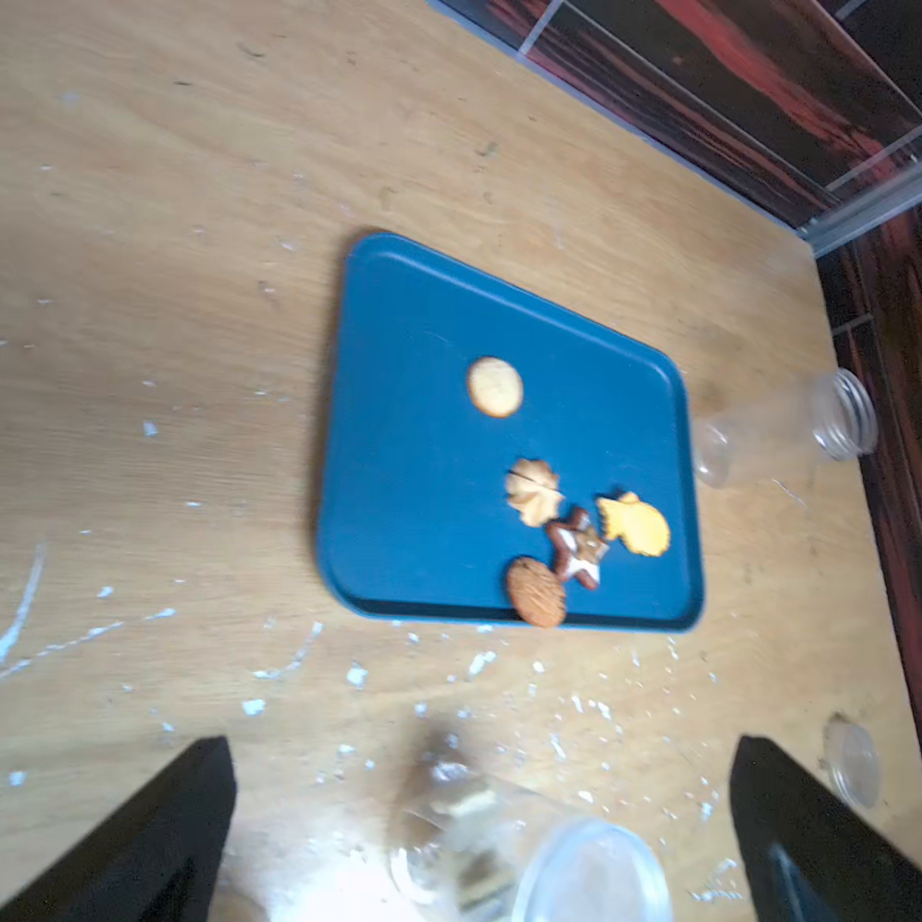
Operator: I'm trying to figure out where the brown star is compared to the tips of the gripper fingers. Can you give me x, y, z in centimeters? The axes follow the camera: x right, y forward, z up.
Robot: (7.2, 25.4, 0.2)
